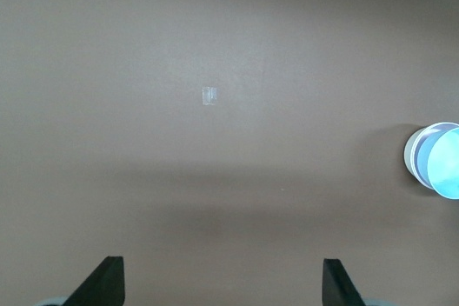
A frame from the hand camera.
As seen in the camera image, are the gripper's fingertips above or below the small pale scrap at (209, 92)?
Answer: below
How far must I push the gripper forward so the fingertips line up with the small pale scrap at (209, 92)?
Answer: 16.9 in
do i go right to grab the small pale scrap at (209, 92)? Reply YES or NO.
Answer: NO
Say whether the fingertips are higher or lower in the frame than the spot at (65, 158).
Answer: lower
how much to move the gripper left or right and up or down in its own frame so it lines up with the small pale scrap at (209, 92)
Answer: left 2.1 in, up 4.1 in
